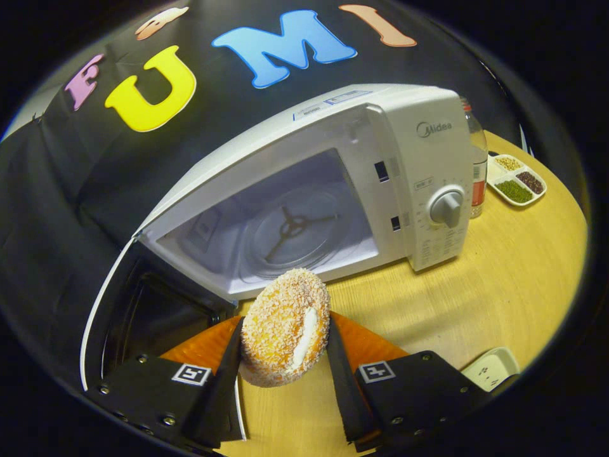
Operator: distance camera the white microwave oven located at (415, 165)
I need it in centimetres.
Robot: 13.9 centimetres
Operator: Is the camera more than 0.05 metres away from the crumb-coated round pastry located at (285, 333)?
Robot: yes
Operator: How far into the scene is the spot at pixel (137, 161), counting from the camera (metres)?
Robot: 0.453 metres
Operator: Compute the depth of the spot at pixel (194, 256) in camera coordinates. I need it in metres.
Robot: 0.313 metres
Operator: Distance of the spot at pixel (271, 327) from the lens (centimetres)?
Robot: 11.2 centimetres
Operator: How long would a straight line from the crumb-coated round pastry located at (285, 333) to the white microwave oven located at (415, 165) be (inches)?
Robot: 6.6 inches
